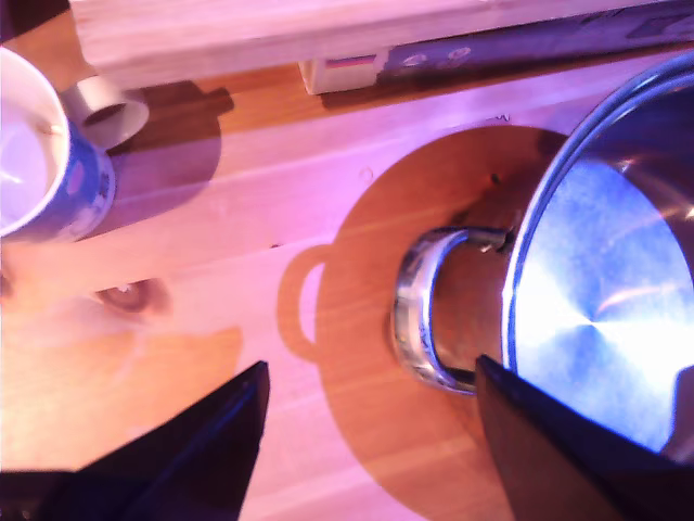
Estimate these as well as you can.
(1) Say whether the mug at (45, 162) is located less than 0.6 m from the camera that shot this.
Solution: Yes.
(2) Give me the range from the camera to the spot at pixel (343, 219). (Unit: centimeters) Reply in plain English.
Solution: The distance from the camera to the spot at pixel (343, 219) is 29.3 cm.
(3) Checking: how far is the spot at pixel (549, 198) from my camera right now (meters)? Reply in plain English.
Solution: From the lens, the spot at pixel (549, 198) is about 0.182 m away.
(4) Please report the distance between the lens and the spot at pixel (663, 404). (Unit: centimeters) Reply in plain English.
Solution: Relative to the camera, the spot at pixel (663, 404) sits at a depth of 31.8 cm.
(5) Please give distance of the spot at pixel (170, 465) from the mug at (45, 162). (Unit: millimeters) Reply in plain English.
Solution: The segment joining the spot at pixel (170, 465) and the mug at (45, 162) has a length of 241 mm.
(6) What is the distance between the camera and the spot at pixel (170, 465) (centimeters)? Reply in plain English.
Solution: The spot at pixel (170, 465) sits 8.2 cm from the camera.
